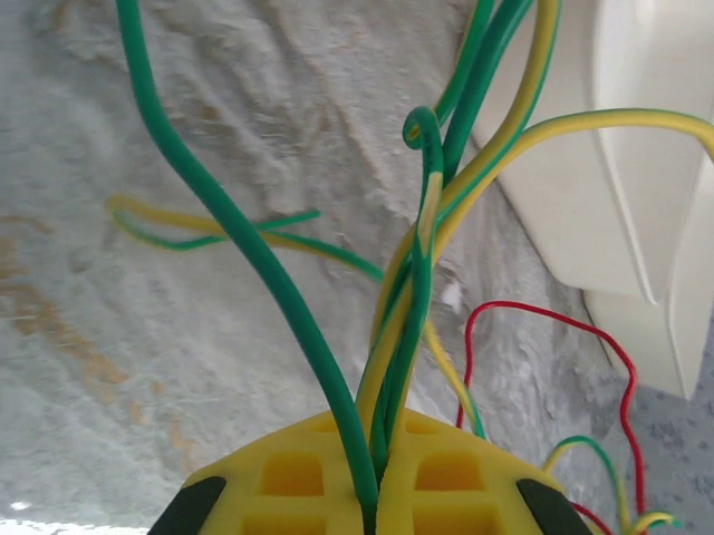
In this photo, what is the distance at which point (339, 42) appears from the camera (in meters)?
0.18

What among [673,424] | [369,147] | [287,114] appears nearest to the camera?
[287,114]

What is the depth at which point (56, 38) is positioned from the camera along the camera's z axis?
4.56 inches

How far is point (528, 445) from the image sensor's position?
37.1cm

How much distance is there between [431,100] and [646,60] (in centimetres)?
37.1

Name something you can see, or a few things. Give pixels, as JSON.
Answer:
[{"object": "red cable", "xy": [576, 322]}]

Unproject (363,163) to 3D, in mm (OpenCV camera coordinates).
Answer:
(0, -48, 201)

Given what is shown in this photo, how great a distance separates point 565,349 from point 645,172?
0.18m

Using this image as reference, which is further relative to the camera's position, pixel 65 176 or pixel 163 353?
pixel 163 353

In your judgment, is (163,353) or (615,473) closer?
(163,353)

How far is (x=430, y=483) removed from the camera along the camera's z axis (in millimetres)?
73

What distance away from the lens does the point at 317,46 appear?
0.18 m

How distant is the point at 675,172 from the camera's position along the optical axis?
38.2 centimetres

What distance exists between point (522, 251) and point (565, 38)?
165mm

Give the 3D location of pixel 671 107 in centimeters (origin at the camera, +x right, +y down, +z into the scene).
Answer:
(29.8, -15.5, 41.7)

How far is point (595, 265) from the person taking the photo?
11.84 inches

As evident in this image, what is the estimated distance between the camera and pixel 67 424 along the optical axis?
0.415 ft

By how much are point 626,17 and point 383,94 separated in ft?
1.26
